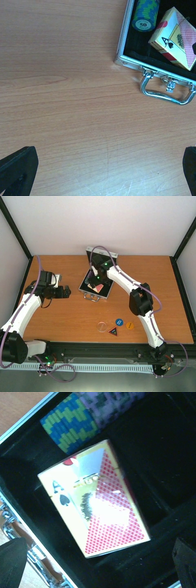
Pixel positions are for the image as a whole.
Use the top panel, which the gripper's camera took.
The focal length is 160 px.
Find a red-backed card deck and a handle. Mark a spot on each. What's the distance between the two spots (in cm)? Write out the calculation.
Red-backed card deck: pixel (176, 38), depth ≈ 26.4 cm
Handle: pixel (180, 101), depth ≈ 28.8 cm
Gap in the image plane ≈ 10.7 cm
Depth gap = 28.8 - 26.4 = 2.4 cm
Total distance = √(gap in the image plane² + depth gap²) = √(10.7² + 2.4²) = 11.0 cm
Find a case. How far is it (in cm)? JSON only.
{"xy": [121, 46], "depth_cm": 24.6}
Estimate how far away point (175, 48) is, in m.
0.266
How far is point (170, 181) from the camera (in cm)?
27.7
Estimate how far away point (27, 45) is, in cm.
23.6
